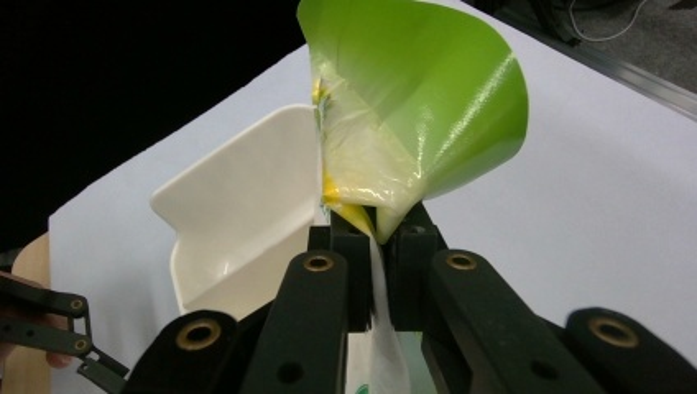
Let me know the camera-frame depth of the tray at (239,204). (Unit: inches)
From the lens, the tray at (239,204) is about 10.1 in away.

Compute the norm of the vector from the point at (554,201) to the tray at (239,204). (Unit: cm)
From the point at (554,201) to the tray at (239,204) it is 21.8 cm.

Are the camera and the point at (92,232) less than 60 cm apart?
Yes

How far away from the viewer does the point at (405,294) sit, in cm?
In camera coordinates, the point at (405,294) has a depth of 8.3 cm.

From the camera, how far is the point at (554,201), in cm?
The point at (554,201) appears at a camera distance of 24.0 cm.

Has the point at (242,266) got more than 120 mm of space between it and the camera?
Yes

